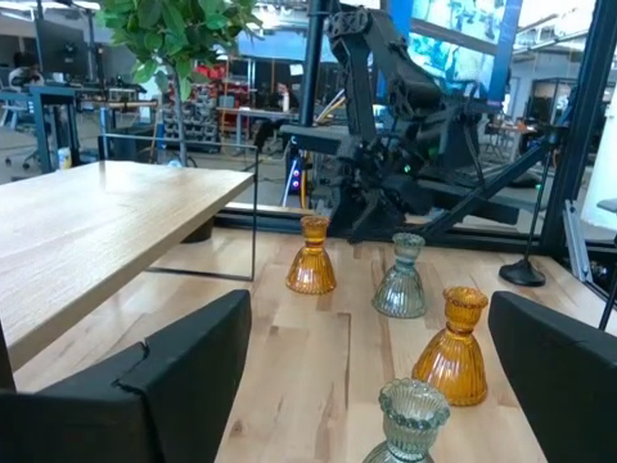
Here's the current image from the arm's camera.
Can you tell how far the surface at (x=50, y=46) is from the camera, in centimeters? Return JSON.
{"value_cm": 314.2}
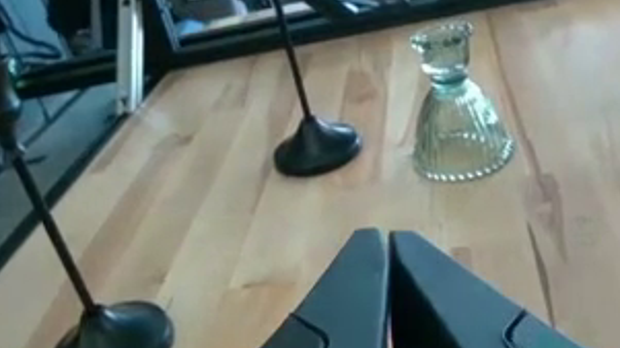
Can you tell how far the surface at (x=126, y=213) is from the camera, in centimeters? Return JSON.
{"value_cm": 51.0}
